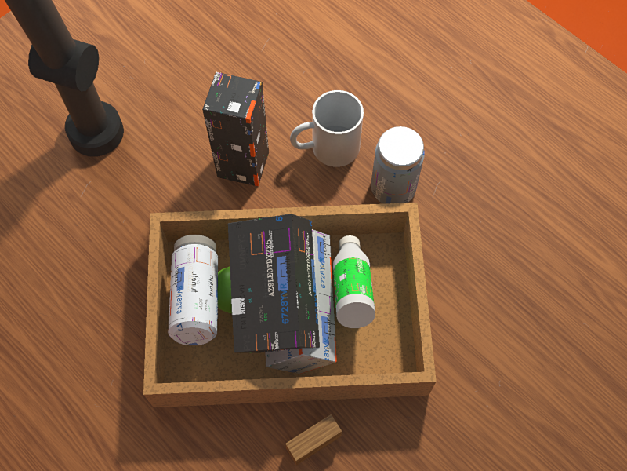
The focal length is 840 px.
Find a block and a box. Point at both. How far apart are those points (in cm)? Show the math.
Block: at (313, 439), depth ≈ 110.3 cm
Box: at (273, 284), depth ≈ 108.2 cm
Offset in the image plane ≈ 21.1 cm
Depth offset = 110.3 - 108.2 = 2.1 cm
Straight-line distance = sqrt(offset in the image plane^2 + depth offset^2) = sqrt(21.1^2 + 2.1^2) = 21.2 cm
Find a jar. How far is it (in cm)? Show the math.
Location: (397, 165)
Edge pixels: (374, 162), (421, 169)
Size in pixels = sqrt((421 - 374)^2 + (169 - 162)^2) = 48 px
True size ≈ 6.6 cm
Distance = focal length * true size / size in pixels = 840 * 6.6 / 48 = 115.5 cm
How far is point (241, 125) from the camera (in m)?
1.140
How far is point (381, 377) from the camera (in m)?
1.098
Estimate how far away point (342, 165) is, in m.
1.308
